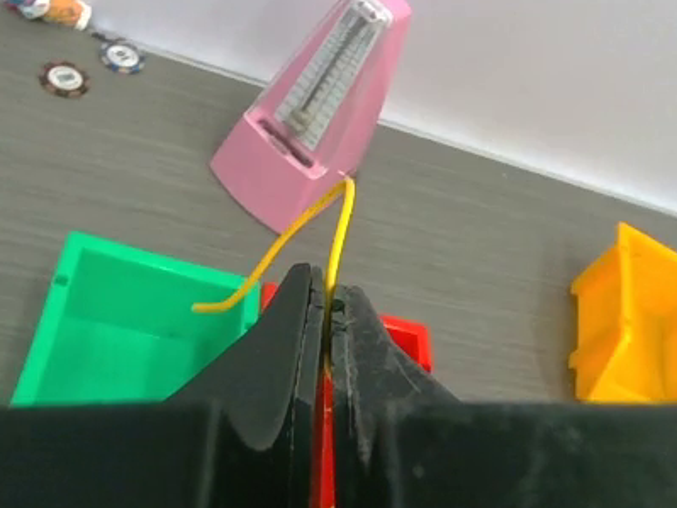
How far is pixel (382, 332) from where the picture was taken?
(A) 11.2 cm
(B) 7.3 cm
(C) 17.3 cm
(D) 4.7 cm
(A)
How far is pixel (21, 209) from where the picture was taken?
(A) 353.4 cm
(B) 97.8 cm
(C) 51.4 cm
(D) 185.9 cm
(C)
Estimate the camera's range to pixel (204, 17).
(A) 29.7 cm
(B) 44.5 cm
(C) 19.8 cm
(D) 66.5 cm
(D)
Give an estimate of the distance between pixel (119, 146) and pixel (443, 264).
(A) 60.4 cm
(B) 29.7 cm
(B)
